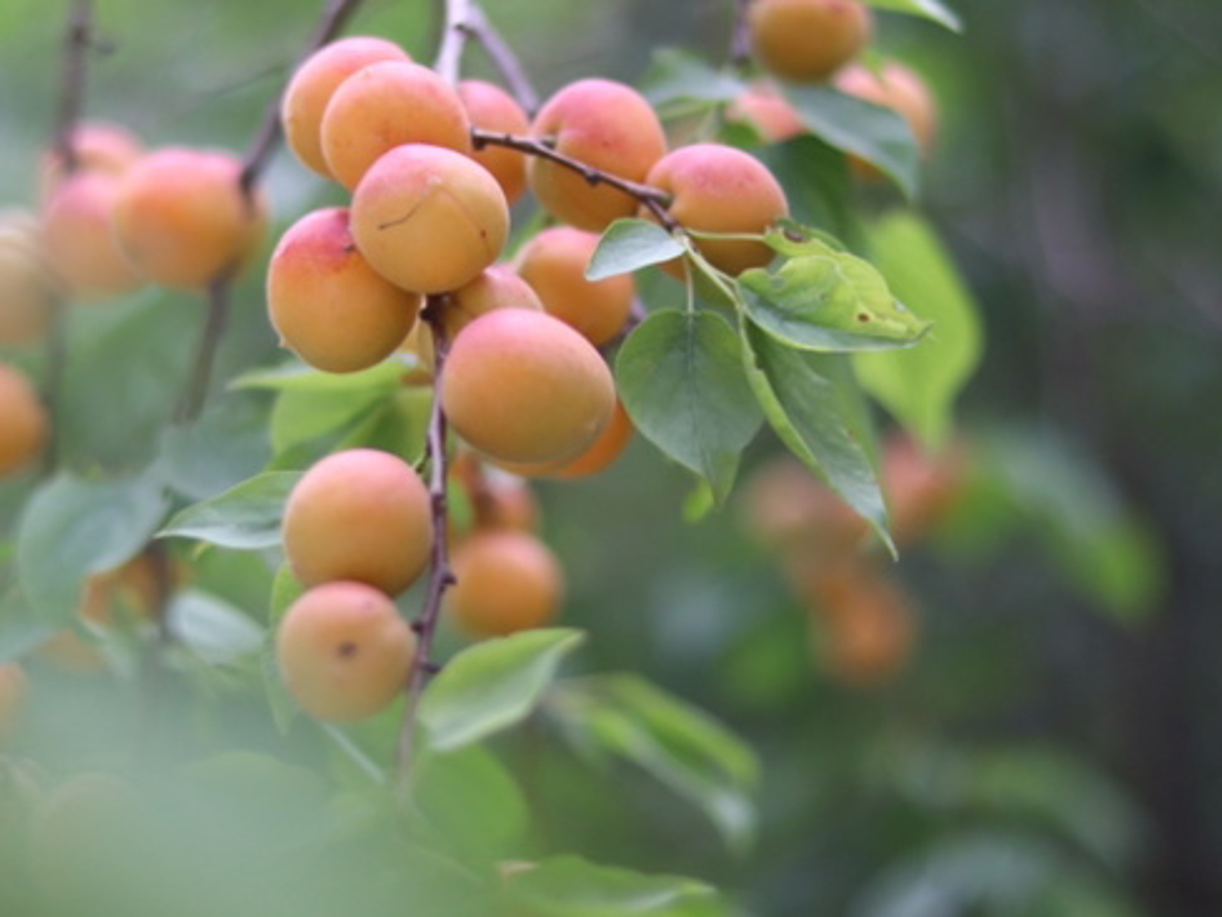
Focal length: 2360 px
What distance separates the apricot at pixel (527, 387) from point (639, 159) (centimeters)?
Answer:
7.7 cm.
What's the camera depth reading for the apricot at pixel (527, 387) (centimeters)?
Answer:
44.4 cm.
Give an estimate of the distance between point (404, 261) and point (239, 422). (in centimeters)
Answer:
14.5 cm.
Distance of point (744, 324) from the lens (centimeters)?
Answer:
46.7 cm.
distance camera point (239, 422)
(in centimeters)
Answer:
59.1 cm.
is the camera less than 20 cm away from point (404, 261)
Answer:
No.
